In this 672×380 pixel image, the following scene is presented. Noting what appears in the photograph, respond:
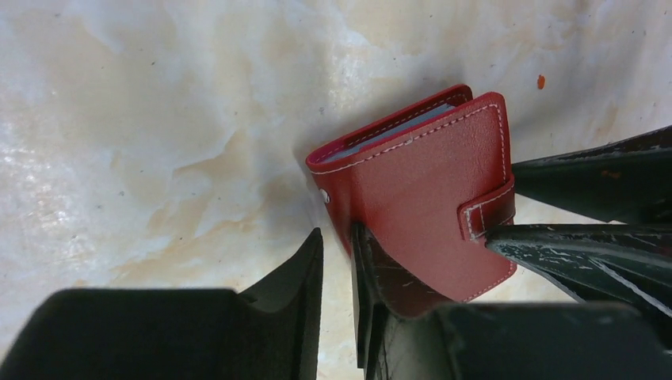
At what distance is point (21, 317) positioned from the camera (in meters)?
0.12

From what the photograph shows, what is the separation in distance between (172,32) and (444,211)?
0.390 feet

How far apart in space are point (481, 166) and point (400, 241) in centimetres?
4.5

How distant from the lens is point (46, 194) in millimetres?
110

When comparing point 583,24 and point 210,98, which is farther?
point 583,24

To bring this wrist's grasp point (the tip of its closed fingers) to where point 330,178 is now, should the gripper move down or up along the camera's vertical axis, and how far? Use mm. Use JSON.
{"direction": "up", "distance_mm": 24}

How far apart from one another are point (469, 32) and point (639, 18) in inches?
4.23

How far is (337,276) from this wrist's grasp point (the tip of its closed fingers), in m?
0.03

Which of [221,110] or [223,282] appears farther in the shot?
[223,282]

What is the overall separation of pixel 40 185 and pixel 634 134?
0.991ft

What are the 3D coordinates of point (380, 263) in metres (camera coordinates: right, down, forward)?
(0.012, 0.023, 0.108)

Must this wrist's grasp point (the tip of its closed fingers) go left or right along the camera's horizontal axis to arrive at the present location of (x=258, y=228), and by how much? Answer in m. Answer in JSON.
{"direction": "left", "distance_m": 0.035}

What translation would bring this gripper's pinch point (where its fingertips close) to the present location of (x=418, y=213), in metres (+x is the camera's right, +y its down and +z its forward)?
(0.032, -0.010, -0.007)

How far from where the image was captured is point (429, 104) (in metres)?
0.14

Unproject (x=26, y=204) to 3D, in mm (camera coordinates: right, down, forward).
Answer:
(-102, 5, 109)

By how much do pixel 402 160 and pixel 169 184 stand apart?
0.281 feet

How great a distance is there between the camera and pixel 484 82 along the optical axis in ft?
0.51

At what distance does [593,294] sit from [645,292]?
0.061 ft

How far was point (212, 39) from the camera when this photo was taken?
110 mm

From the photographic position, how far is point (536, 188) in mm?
156

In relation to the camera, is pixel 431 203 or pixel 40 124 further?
pixel 431 203

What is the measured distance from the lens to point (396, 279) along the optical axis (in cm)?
9.4

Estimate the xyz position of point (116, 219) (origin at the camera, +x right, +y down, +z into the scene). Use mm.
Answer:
(-80, 11, 121)

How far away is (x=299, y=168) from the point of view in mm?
139

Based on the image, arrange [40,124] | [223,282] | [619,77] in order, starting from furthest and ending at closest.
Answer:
[619,77], [223,282], [40,124]

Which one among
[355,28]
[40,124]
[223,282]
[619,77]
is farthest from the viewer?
[619,77]

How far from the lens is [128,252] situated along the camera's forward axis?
0.417ft
